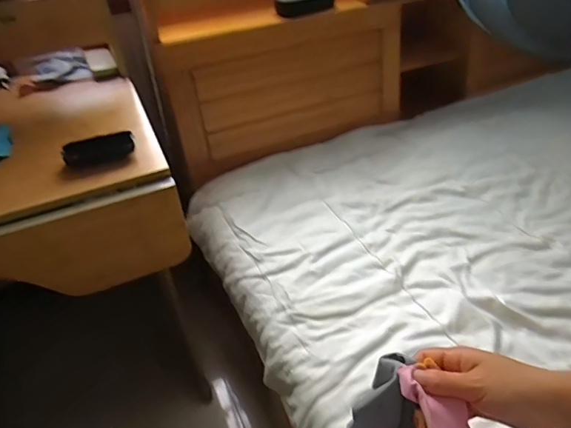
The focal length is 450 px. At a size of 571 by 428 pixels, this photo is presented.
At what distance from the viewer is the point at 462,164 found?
117.0 centimetres

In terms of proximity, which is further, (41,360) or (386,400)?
(41,360)

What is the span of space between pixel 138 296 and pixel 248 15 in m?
0.798

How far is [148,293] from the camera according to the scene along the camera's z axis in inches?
48.99

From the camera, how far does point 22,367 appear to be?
3.982ft

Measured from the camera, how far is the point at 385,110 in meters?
1.320

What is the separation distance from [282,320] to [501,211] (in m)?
0.568

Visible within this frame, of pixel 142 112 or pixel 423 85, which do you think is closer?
pixel 142 112

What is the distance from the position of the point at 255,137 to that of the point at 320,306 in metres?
0.532

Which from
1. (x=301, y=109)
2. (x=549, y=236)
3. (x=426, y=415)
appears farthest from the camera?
(x=301, y=109)

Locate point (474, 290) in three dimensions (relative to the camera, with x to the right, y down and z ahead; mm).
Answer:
(351, 142, 831)

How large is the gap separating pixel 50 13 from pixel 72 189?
39.3 cm

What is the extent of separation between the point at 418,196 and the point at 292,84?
42.5 cm

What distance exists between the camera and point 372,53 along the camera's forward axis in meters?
1.200

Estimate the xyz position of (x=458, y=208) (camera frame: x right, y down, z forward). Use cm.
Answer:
(39.6, -1.3, 102.9)

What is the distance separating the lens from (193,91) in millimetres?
1050

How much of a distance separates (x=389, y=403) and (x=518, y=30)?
1346 mm

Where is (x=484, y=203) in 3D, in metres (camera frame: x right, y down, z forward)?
(0.468, -0.025, 1.050)

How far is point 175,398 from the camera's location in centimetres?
125.8

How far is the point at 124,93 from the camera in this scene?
36.45 inches

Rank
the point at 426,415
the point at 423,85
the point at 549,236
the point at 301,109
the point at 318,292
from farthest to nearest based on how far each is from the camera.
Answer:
1. the point at 423,85
2. the point at 301,109
3. the point at 549,236
4. the point at 318,292
5. the point at 426,415

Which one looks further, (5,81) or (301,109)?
(301,109)

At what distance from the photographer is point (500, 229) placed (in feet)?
3.204
